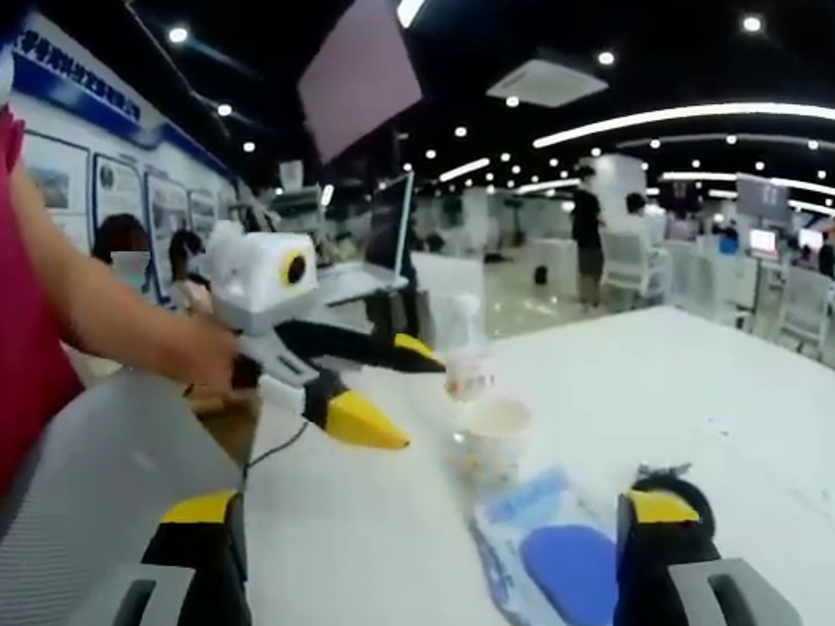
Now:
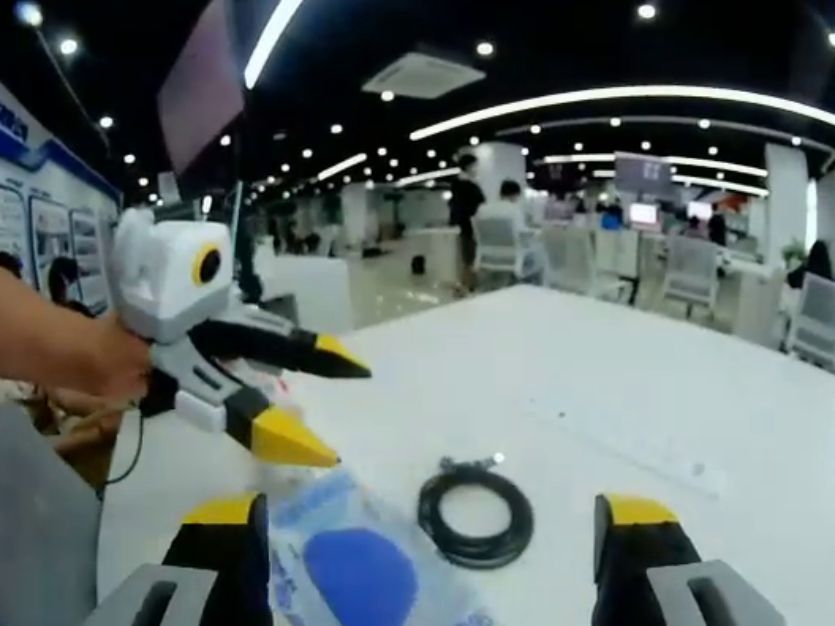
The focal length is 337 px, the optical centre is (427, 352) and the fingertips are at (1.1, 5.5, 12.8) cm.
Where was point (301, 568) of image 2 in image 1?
[518, 564]
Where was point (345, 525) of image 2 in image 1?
[564, 522]
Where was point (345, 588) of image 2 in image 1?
[566, 583]
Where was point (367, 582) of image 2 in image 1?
[588, 577]
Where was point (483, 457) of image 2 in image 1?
[676, 465]
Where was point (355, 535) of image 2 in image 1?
[575, 531]
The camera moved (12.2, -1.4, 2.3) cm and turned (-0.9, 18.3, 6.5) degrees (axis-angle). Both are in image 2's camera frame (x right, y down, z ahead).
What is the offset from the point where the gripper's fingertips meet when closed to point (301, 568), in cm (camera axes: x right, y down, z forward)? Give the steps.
In image 1: (518, 564)
Lens distortion: too large to triangulate
Depth ≈ 22.1 cm
Right of the camera ≈ -10.4 cm
Down from the camera ≈ 17.8 cm
From the fingertips = (right, down, depth) - fingertips = (-10.4, 17.8, 22.1) - (1.1, 5.5, 12.8) = (-11.5, 12.3, 9.3) cm
Between the fingers? no
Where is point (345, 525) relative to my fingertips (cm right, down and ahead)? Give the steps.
In image 1: (564, 522)
Lens distortion: too large to triangulate
Depth ≈ 26.2 cm
Right of the camera ≈ -7.2 cm
Down from the camera ≈ 15.3 cm
From the fingertips = (right, down, depth) - fingertips = (-7.2, 15.3, 26.2) - (1.1, 5.5, 12.8) = (-8.3, 9.8, 13.4) cm
Between the fingers? no
